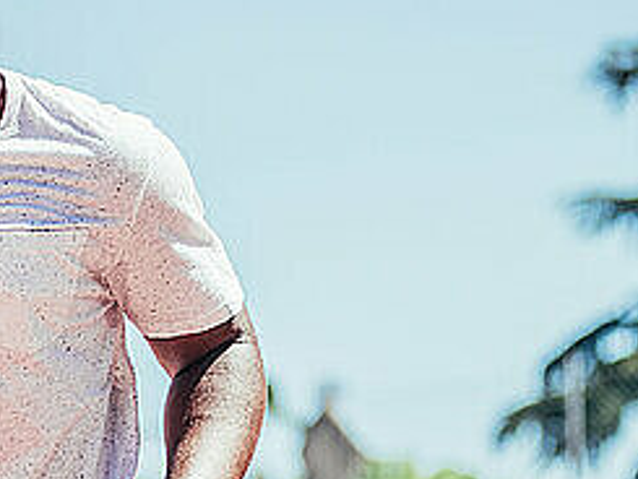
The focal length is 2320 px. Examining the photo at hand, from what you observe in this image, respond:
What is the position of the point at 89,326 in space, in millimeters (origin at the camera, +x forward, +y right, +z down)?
(2171, -215, 82)

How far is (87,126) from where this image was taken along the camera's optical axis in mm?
2208

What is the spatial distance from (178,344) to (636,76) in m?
15.2

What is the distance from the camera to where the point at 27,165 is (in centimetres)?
218

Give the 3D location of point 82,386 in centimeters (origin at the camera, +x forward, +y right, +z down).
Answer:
(214, -22, 14)

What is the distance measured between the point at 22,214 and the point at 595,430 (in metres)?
12.2

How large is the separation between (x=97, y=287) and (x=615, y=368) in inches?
539

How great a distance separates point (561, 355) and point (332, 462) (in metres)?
1.74

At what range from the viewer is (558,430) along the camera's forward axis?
45.2 feet

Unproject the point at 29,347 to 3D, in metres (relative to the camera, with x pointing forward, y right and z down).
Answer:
(2.12, -0.26, 0.10)

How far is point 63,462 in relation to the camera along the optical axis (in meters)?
2.12

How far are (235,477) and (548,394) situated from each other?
11043 millimetres

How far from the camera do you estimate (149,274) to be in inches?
86.0

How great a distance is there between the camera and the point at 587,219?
1685 cm

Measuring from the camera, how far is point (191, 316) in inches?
86.5

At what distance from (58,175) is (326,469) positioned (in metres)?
13.2

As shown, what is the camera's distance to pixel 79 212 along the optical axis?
7.11ft

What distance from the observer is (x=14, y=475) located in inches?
82.2
